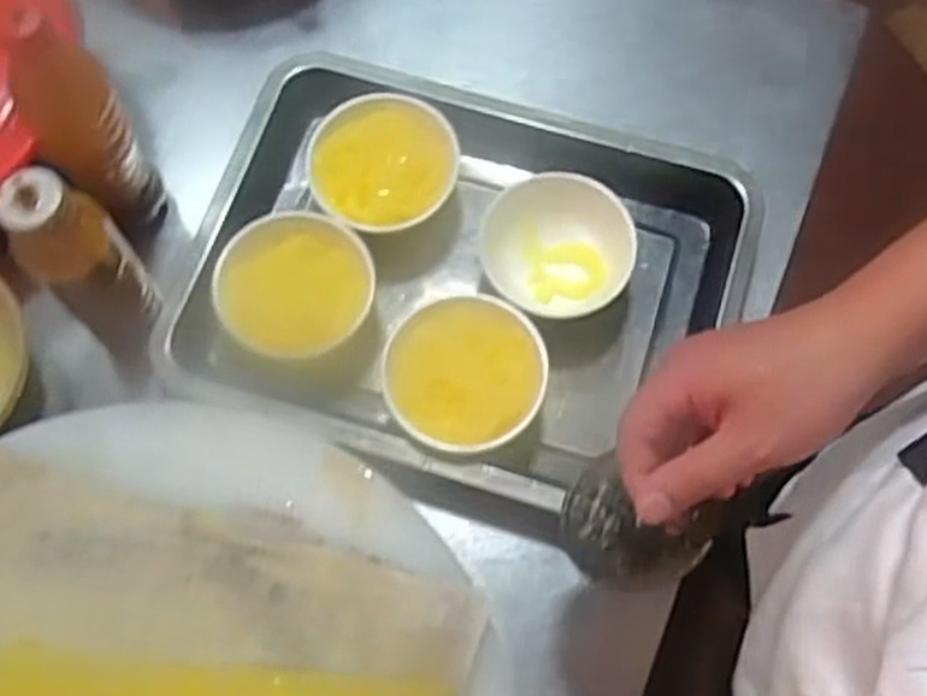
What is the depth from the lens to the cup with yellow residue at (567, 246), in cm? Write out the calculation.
Edge pixels: (478, 245), (638, 245)
Actual span across the view ≈ 11.8 cm
Span in pixels = 638 - 478 = 160 px
Focal length ≈ 950 px
Depth = focal length · actual span / span in pixels = 950 · 11.8 / 160 = 70.1 cm
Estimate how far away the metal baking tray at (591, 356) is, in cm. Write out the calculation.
Edge pixels: (231, 153), (738, 319)
Actual span across the view ≈ 39.1 cm
Span in pixels = √((738 - 231)² + (319 - 153)²) = 533 px
Depth = focal length · actual span / span in pixels = 950 · 39.1 / 533 = 69.7 cm
